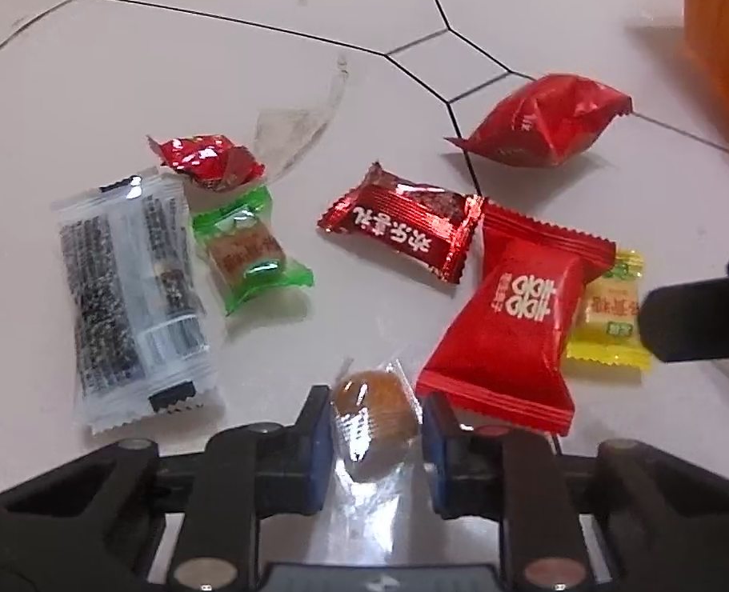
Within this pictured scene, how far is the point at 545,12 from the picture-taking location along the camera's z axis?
310 mm

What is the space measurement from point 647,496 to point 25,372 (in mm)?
191

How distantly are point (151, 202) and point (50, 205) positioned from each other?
0.204 ft

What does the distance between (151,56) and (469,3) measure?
7.04 inches

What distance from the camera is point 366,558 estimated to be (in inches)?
6.30

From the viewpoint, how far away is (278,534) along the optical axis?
16.2 cm

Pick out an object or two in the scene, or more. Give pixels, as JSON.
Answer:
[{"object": "clear-wrapped brown candy", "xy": [375, 402]}]

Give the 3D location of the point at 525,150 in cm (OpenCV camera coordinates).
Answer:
(6.0, -5.4, 21.2)

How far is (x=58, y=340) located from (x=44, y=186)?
77mm

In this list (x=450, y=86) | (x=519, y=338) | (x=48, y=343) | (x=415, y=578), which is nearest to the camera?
(x=415, y=578)

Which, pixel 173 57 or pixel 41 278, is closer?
pixel 41 278

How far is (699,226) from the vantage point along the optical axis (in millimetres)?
230

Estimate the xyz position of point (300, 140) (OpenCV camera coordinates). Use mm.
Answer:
(-27, -65, 243)

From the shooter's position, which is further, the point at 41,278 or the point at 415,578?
the point at 41,278

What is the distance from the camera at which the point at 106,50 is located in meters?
0.28

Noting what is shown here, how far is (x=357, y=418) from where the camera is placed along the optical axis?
5.98 inches

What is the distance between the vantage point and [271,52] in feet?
0.91

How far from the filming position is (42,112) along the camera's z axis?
251mm
